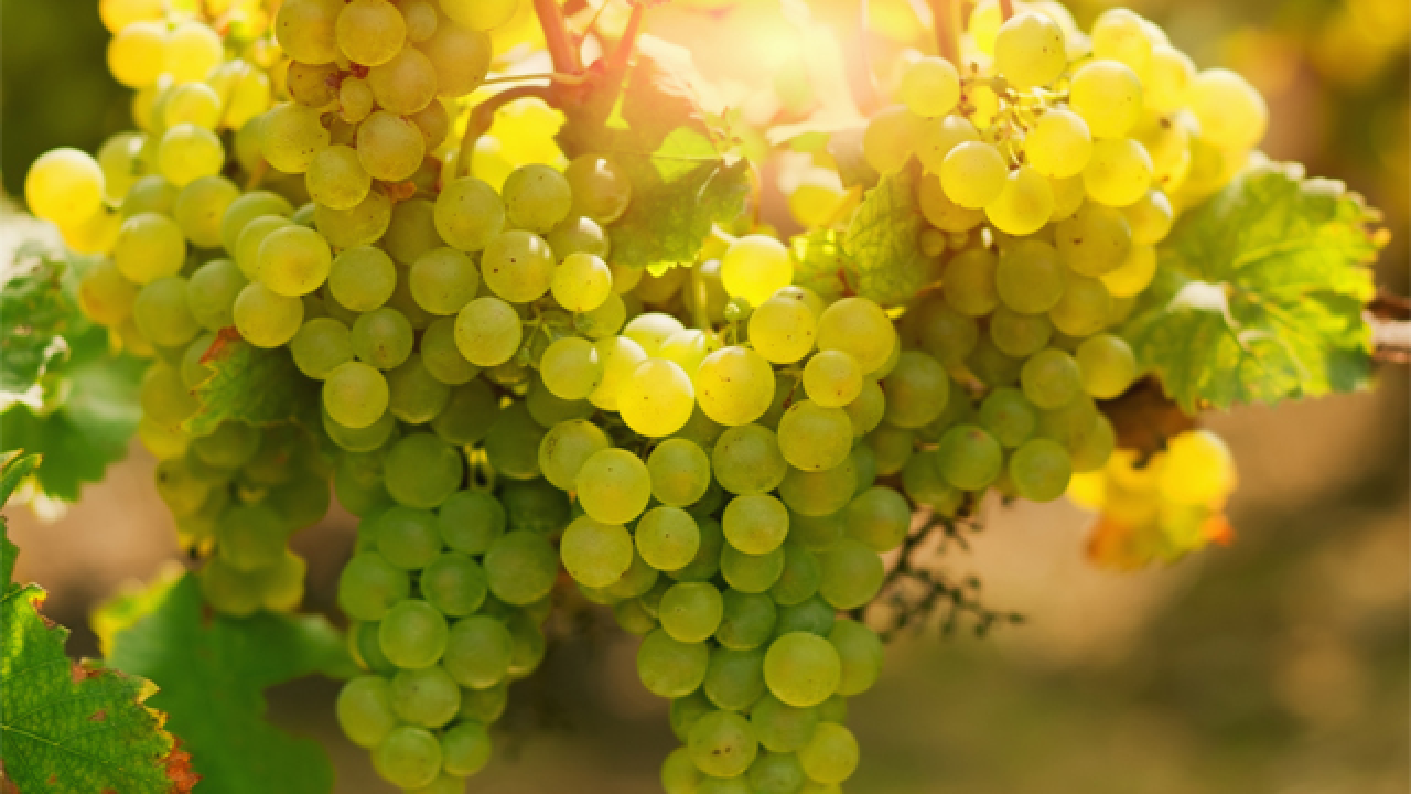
What's the distance to the grape leaf at (1262,294) from the camera position? Round it.

10in

Along the viewing direction, how far away is the green grape at (1226,109)? Round it.

10in

